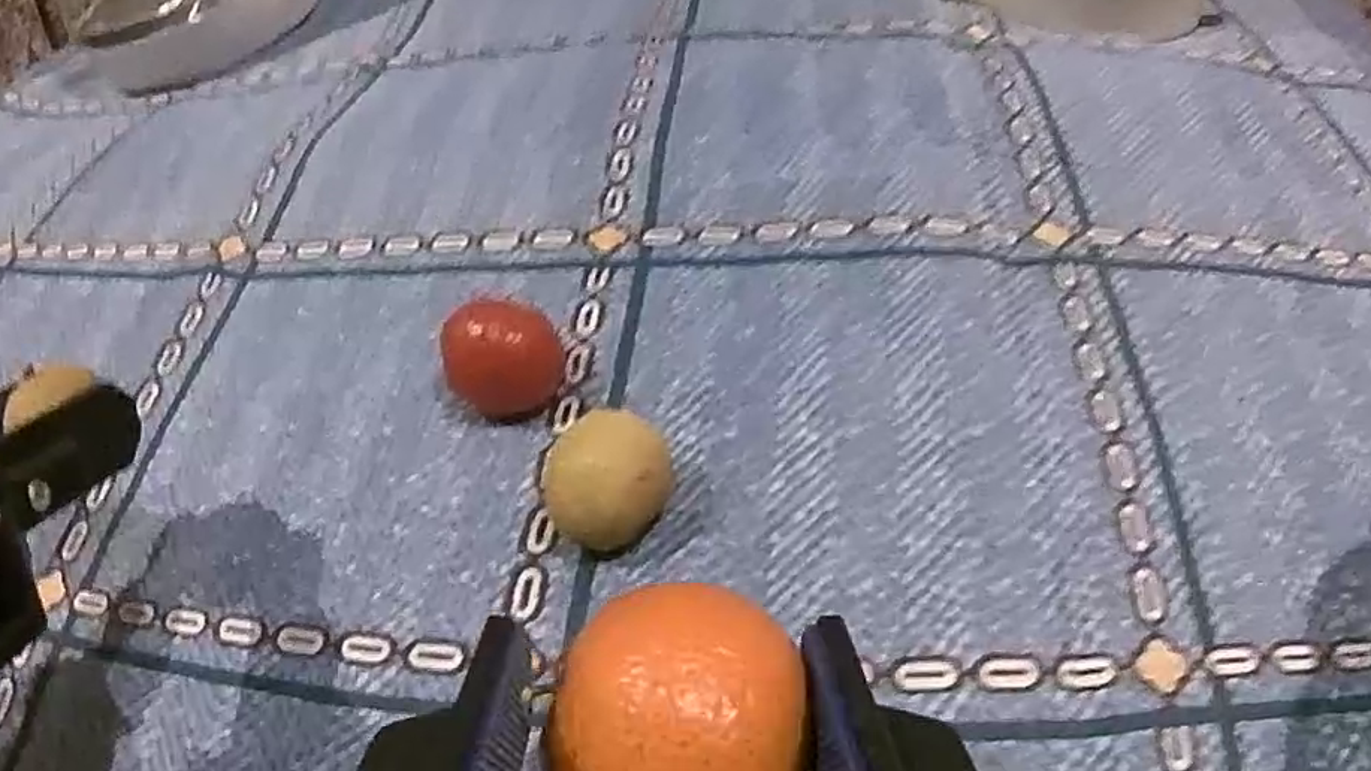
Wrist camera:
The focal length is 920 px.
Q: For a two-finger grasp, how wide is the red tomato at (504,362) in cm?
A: 2.8
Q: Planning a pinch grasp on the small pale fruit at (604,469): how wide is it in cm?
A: 2.7
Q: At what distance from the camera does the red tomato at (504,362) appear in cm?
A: 20.5
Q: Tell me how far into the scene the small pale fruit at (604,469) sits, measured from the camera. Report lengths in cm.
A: 17.7
